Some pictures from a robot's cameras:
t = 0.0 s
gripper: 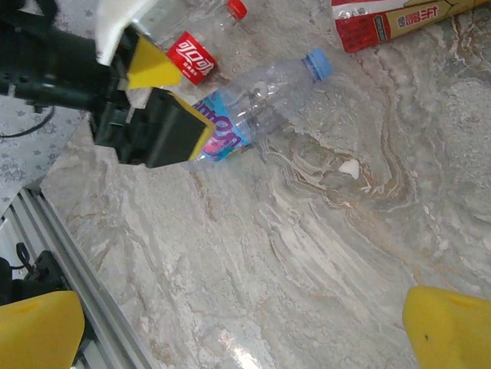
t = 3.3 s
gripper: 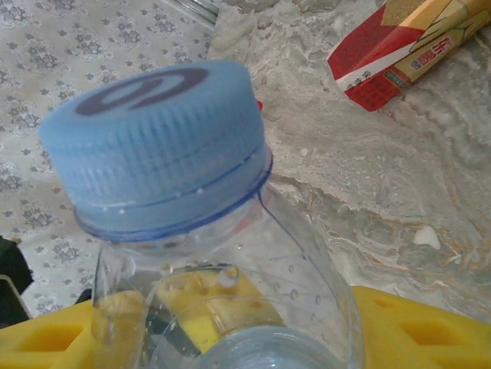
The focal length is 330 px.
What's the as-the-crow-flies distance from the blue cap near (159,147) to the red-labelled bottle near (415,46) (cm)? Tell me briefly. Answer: Just about 28.0 centimetres.
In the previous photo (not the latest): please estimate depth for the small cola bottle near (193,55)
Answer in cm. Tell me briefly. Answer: About 43.8 centimetres.
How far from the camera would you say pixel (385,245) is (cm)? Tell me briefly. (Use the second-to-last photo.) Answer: It's about 28.5 centimetres away.
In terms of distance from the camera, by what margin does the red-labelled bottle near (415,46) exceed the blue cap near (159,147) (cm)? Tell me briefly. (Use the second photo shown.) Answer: The gap is 20.6 centimetres.
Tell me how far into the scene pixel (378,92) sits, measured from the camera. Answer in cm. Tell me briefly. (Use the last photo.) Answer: Roughly 30.6 centimetres.
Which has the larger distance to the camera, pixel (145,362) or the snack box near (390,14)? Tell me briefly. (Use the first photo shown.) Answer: Pixel (145,362).
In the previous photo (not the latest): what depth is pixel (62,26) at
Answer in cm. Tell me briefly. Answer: 59.4 centimetres, roughly.
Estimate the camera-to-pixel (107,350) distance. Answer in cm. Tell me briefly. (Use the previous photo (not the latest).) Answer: Depth: 40.1 centimetres.
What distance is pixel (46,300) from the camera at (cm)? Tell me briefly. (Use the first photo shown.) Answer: About 8.2 centimetres.
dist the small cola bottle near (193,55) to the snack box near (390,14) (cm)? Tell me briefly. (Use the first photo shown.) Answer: The distance is about 24.6 centimetres.
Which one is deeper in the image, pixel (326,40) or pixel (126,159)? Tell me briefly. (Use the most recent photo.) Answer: It would be pixel (326,40).
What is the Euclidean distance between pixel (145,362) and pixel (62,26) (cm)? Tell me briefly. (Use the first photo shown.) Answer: 58.9 centimetres
